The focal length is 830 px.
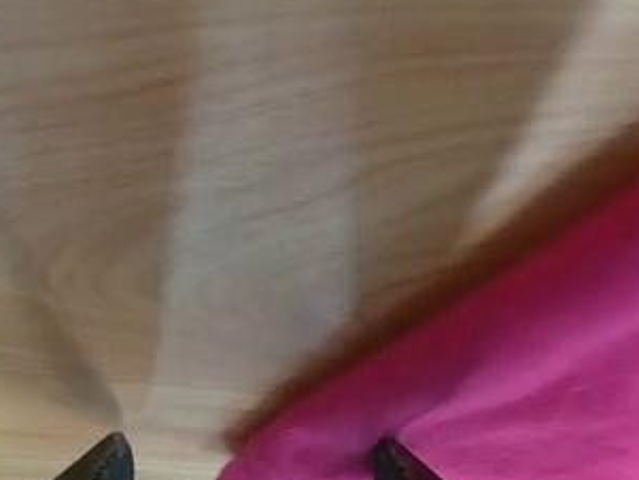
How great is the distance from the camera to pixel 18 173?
9.0cm

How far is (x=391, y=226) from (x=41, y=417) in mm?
83

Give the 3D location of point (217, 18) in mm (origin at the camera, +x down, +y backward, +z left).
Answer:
(-19, -74, 9)

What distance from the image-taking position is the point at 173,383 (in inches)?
5.27

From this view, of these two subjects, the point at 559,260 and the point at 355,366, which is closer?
the point at 559,260

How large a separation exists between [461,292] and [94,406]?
0.229 ft

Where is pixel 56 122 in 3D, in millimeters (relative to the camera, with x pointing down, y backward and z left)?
(-12, -84, 27)

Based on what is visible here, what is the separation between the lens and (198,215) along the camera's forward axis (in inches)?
3.81

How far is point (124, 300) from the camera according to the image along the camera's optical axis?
112 mm

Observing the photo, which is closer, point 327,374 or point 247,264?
point 247,264

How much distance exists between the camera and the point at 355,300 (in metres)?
0.112

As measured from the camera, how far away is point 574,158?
0.089 m

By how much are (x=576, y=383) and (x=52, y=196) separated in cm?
8.1

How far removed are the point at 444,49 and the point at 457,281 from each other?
39mm

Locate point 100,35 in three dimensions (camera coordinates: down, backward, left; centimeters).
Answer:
(-1.8, -7.5, 2.0)

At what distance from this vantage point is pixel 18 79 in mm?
79

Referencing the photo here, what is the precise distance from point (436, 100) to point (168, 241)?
37 millimetres

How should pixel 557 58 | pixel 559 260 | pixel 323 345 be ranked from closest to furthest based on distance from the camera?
pixel 557 58 < pixel 559 260 < pixel 323 345

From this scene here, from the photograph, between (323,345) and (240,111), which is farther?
(323,345)

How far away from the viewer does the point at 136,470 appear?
168 mm

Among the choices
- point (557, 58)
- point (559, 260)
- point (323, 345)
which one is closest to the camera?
point (557, 58)

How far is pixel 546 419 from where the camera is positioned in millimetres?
136

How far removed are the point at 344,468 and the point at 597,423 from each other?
0.044 m
